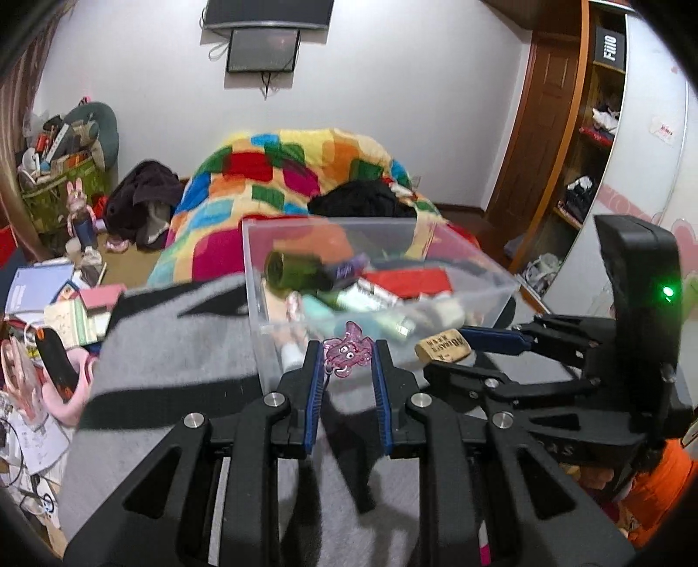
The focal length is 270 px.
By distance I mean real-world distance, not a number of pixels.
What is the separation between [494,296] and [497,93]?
241.4cm

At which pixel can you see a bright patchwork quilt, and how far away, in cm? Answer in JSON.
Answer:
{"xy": [279, 175], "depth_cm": 76.7}

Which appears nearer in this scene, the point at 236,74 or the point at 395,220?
the point at 395,220

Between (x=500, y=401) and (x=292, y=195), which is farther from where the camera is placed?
(x=292, y=195)

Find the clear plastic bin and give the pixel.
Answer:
(332, 223)

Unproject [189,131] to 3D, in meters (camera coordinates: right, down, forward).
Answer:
(-0.992, -0.929, 1.253)

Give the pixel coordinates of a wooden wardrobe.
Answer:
[567, 153]

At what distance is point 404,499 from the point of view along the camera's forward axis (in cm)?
13.0

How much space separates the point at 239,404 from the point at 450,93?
2.231 metres

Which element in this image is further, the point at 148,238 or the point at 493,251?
the point at 493,251

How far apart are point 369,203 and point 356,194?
0.167 ft

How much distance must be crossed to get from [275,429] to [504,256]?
2142 mm

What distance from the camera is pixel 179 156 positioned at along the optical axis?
1.328m

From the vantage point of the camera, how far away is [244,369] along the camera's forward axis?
0.672 ft

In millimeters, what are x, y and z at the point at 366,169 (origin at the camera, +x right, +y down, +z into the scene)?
(61, -413, 921)

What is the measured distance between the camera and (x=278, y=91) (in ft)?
4.252

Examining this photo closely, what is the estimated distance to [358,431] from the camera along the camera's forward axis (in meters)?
0.175

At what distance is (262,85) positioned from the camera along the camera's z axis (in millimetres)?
1235

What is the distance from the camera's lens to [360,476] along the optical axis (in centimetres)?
14.4

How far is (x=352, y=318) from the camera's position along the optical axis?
17.1cm
